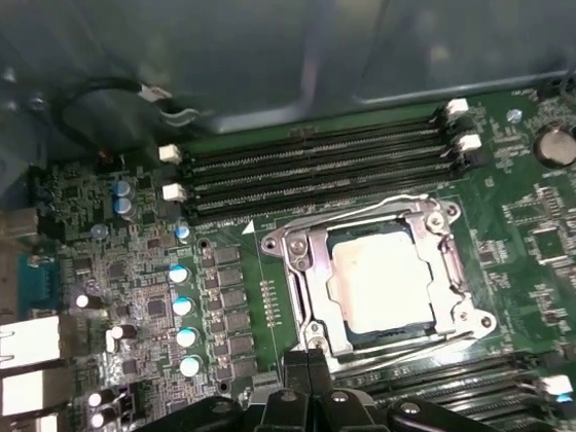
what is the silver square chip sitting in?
a metal socket frame on the green board
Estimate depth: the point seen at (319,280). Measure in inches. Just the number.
7.5
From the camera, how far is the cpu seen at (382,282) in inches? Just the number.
7.5
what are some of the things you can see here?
a green circuit board, a cpu, memory slots, capacitors, a coin battery, a gripper
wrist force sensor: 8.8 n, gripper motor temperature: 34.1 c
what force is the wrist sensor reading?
the wrist force sensor is reading 8.8 n.
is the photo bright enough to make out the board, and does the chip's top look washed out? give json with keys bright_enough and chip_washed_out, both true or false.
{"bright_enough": true, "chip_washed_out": true}
